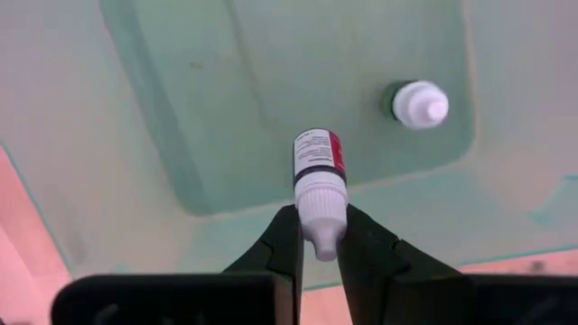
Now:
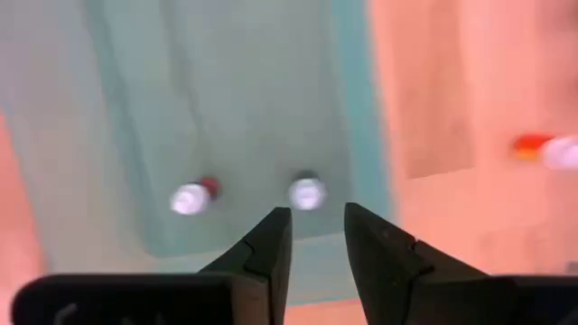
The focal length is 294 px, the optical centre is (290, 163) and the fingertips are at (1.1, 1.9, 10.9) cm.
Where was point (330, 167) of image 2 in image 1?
[438, 73]
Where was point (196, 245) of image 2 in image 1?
[247, 197]
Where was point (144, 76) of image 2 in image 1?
out of view
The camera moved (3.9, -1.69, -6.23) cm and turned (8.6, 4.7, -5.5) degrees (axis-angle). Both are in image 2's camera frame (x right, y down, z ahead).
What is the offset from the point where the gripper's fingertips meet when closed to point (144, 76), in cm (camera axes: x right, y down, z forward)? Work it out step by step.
Same point in image 1: out of view, so can't triangulate
Depth by eye ~ 20.2 cm
Right of the camera ~ -10.2 cm
Down from the camera ~ -6.1 cm
Offset = (right, down, depth) - fingertips = (-10.2, -6.1, 20.2) - (1.1, 1.9, 10.9) = (-11.3, -8.0, 9.3) cm
Between the fingers? no
